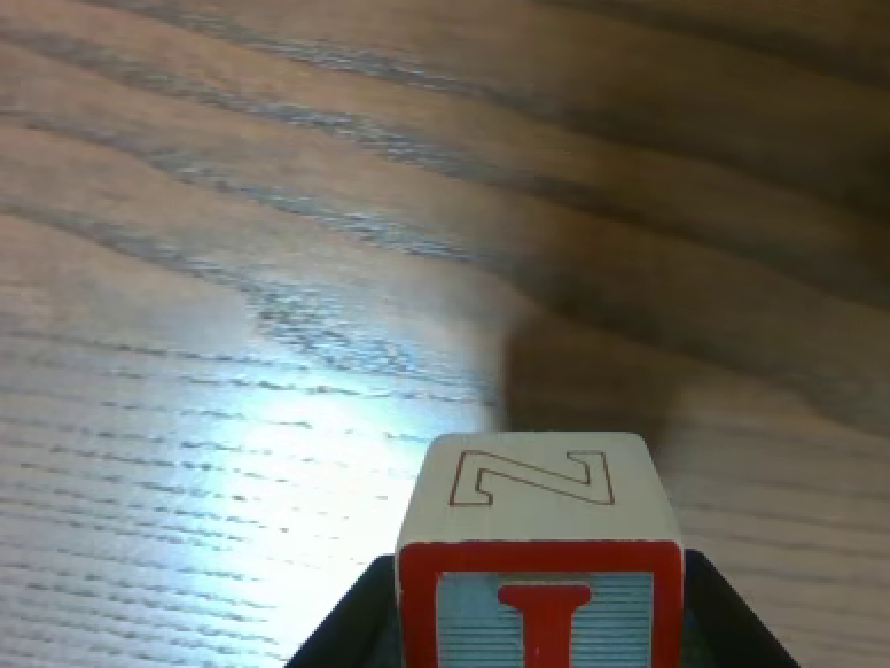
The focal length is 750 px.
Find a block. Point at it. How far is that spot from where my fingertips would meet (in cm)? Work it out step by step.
Where the fingertips would meet: at (526, 612), depth: about 9.5 cm
Block: at (537, 545), depth: about 7.5 cm
Forward = object depth - fingertip depth = 7.5 - 9.5 = -2.0 cm
Right of the fingertips: about 0.1 cm
Down from the fingertips: about -1.4 cm
Total distance = sqrt(forward^2 + right^2 + down^2) = sqrt((-2.0)^2 + 0.1^2 + (-1.4)^2) = 2.4 cm
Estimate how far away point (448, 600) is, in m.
0.076
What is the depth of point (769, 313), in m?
0.120
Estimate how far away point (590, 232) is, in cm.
11.8
